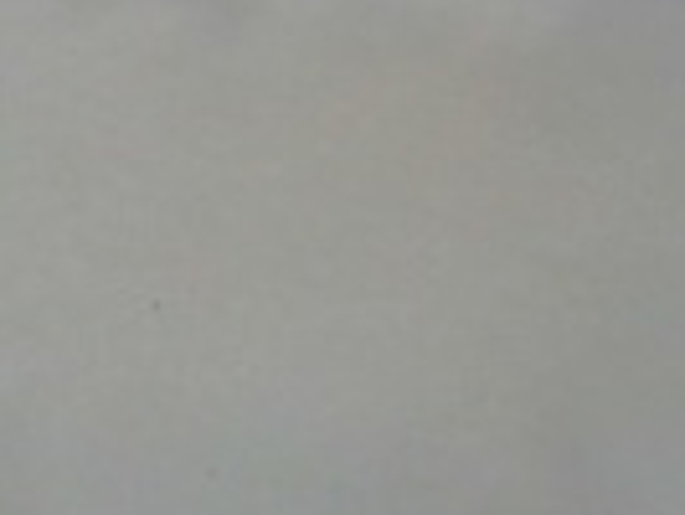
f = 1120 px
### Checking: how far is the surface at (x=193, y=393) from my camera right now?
0.221 meters.

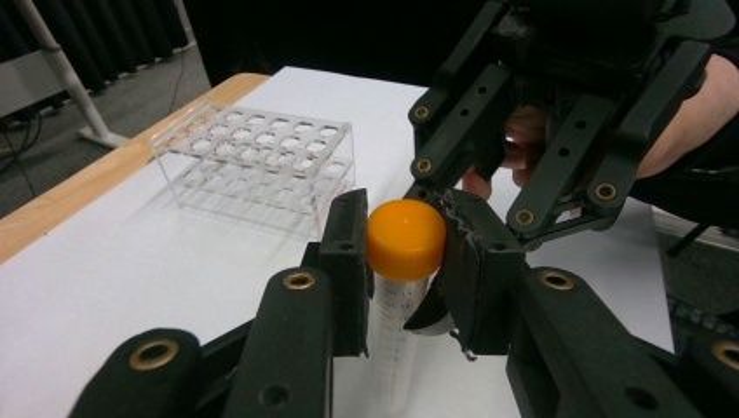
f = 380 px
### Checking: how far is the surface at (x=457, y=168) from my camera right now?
0.148 meters.

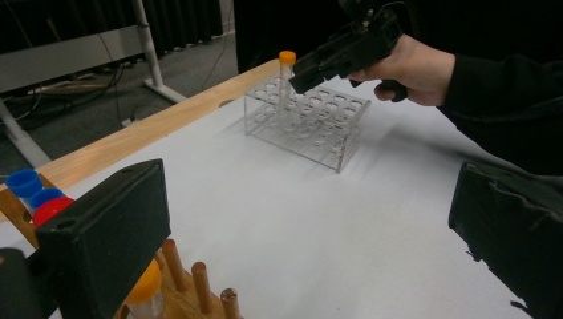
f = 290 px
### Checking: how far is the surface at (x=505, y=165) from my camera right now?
0.399 meters.

